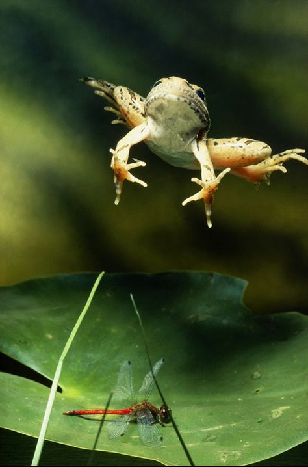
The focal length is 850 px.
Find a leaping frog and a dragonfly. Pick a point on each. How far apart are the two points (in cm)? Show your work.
Leaping frog: pixel (184, 138), depth ~ 25.9 cm
Dragonfly: pixel (136, 408), depth ~ 32.0 cm
Gap in the image plane ~ 9.6 cm
Depth gap = 32.0 - 25.9 = 6.1 cm
Distance = sqrt(gap in the image plane**2 + depth gap**2) = sqrt(9.6**2 + 6.1**2) = 11.4 cm
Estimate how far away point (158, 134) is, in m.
0.260
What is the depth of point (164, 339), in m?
0.390
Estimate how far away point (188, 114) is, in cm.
25.6
